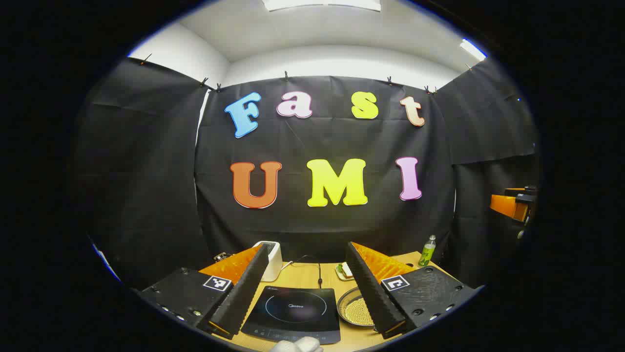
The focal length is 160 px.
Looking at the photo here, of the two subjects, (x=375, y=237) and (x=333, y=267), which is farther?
(x=375, y=237)

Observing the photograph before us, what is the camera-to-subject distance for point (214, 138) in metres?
0.802

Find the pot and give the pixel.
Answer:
(352,309)

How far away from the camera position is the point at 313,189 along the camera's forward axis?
0.818 meters

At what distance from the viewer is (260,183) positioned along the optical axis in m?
0.809

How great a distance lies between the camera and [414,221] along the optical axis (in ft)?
2.531

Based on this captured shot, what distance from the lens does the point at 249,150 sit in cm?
81.8

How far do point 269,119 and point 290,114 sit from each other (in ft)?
0.410

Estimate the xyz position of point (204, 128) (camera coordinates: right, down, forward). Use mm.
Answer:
(-699, -368, 793)

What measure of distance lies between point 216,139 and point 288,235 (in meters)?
0.781

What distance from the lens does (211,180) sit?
77.7 centimetres

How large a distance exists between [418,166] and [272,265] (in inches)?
39.07

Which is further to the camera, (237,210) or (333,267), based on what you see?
(237,210)

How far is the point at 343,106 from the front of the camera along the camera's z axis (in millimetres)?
860

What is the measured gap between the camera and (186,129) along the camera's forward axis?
645 millimetres

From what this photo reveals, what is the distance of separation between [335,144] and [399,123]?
481mm

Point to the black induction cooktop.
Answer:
(293, 313)

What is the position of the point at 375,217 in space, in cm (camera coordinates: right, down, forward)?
(35.7, 24.7, 80.4)

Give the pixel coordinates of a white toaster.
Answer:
[271, 259]

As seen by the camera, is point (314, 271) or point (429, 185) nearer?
point (314, 271)
